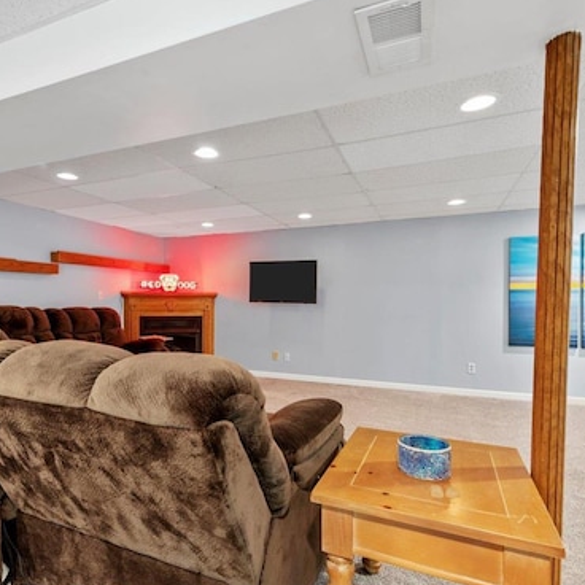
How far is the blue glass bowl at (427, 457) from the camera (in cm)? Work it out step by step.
Opposite edges: (397, 457), (451, 457)
Actual span ≈ 16.3 cm
Span in pixels = 451 - 397 = 54 px
Focal length ≈ 380 px
Distance from the camera = focal length * actual span / span in pixels = 380 * 16.3 / 54 = 114.7 cm
